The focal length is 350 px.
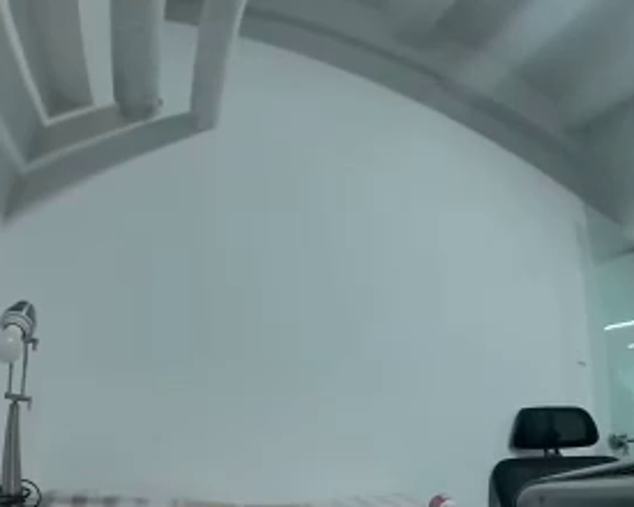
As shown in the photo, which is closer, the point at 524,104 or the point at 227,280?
the point at 227,280

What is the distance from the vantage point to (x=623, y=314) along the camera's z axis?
1.677 meters

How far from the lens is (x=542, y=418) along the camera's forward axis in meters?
1.097

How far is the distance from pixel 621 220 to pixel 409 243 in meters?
2.373

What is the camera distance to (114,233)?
94.5cm

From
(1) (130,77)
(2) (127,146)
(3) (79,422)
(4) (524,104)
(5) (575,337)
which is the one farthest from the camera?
(4) (524,104)

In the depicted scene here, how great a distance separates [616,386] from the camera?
56.05 inches

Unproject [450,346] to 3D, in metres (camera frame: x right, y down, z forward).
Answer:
(0.476, 0.320, 1.145)

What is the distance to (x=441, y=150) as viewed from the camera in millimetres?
1544

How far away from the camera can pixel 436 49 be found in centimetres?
214.2

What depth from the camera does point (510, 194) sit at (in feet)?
5.341

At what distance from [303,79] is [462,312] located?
3.643 feet

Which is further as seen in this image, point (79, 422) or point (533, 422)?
point (533, 422)

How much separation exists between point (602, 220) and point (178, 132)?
2497 millimetres

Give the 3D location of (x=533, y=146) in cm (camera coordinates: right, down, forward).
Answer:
(146.9, -83.4, 222.4)

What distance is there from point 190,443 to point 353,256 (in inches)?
29.34

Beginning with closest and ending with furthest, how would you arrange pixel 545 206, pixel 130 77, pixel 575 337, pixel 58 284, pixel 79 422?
pixel 79 422 < pixel 58 284 < pixel 130 77 < pixel 575 337 < pixel 545 206

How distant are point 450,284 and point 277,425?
2.674 ft

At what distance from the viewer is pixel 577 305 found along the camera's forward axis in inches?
60.34

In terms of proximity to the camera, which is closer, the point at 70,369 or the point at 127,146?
the point at 70,369

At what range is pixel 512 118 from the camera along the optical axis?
2237mm

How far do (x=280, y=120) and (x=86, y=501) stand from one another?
4.221ft

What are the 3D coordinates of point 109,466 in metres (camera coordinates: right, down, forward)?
(-0.532, 0.479, 0.695)
